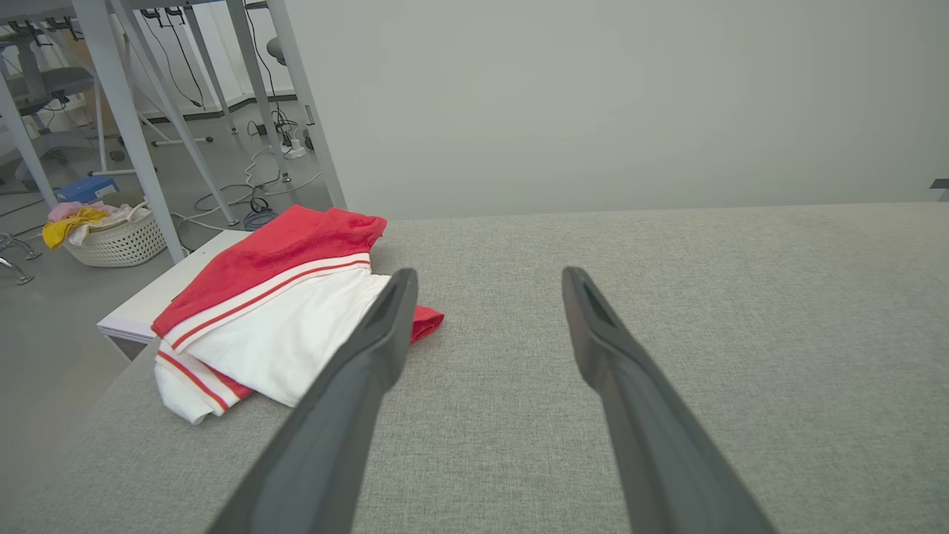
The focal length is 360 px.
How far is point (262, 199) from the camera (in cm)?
139.4
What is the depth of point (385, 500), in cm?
20.5
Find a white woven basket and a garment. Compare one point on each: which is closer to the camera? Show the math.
White woven basket: pixel (123, 245), depth: about 104.9 cm
Garment: pixel (255, 327), depth: about 27.6 cm
Compare the depths: 27.6 < 104.9
Closer to the camera: garment
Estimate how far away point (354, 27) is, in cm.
54.3
